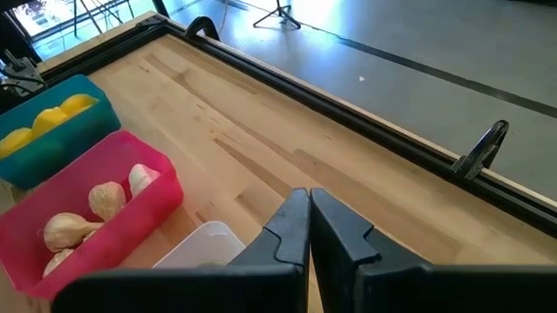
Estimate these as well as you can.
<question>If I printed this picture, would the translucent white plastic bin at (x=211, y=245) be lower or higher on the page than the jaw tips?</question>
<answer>lower</answer>
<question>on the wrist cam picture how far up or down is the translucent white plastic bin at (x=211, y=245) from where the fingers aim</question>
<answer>141 millimeters down</answer>
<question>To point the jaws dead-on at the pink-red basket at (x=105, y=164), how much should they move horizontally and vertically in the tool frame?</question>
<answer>254 millimeters left and 117 millimeters down</answer>
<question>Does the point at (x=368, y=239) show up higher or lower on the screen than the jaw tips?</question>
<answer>lower</answer>
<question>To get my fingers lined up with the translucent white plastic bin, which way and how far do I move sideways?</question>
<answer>81 millimeters left</answer>
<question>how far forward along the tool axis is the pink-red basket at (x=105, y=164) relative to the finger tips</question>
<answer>approximately 296 millimeters</answer>
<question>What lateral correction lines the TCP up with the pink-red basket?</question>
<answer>254 millimeters left</answer>
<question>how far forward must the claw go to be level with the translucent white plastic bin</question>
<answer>approximately 157 millimeters</answer>
